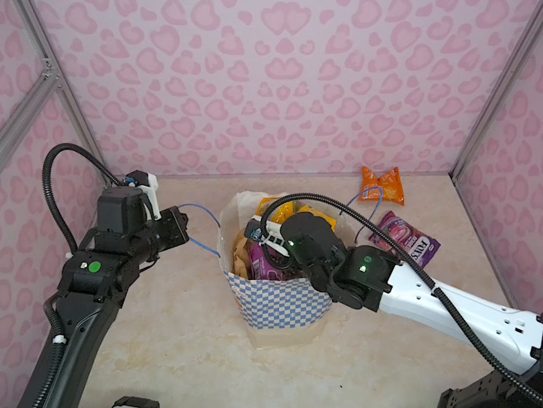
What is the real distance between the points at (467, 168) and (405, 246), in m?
0.416
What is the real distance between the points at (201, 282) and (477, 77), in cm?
93.9
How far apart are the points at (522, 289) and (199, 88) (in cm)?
103.8
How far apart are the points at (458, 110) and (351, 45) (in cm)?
40.5
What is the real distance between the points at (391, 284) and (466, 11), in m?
0.758
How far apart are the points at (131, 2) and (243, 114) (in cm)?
39.3
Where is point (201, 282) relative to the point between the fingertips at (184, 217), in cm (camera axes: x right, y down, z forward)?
-0.9, 18.0, 25.0
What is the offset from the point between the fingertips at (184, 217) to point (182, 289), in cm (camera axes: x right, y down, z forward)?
-5.7, 19.7, 23.5
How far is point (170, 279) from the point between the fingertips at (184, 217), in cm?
32.2
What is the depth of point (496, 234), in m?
1.093
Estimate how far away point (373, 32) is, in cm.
91.7
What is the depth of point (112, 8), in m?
0.855
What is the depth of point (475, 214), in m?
1.183
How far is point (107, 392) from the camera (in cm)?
80.6
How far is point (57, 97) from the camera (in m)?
0.982
